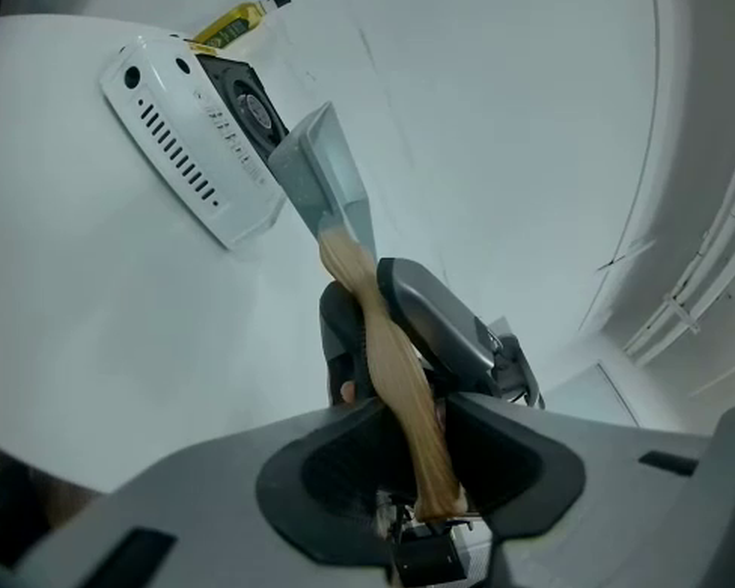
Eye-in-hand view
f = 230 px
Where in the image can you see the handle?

x=405, y=400

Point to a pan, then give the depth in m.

x=323, y=181, 0.117 m

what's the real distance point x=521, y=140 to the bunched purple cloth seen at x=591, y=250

not in this picture

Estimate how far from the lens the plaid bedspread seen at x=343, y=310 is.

plaid bedspread not found

